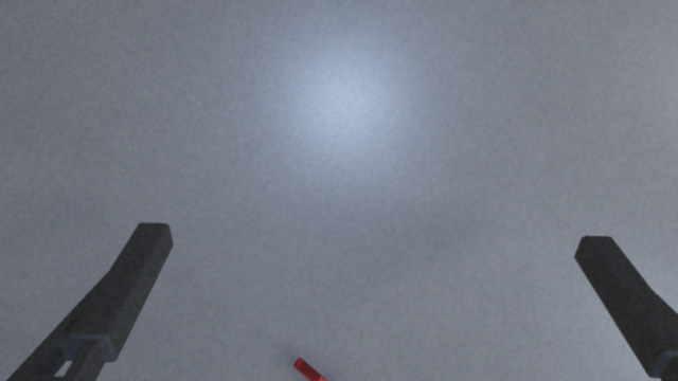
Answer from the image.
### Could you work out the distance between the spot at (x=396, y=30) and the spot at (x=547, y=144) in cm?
~5.6 cm.

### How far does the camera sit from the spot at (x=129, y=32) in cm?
~13.3 cm.

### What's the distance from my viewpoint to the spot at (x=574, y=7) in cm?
~12.8 cm.

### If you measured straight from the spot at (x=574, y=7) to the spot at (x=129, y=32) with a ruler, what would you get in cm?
~12.4 cm.

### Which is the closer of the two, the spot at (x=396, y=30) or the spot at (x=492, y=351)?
The spot at (x=396, y=30).

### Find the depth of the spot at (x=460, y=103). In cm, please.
~13.6 cm.

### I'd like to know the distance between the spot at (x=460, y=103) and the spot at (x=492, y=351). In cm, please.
~8.6 cm.

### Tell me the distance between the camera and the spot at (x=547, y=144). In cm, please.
~13.9 cm.

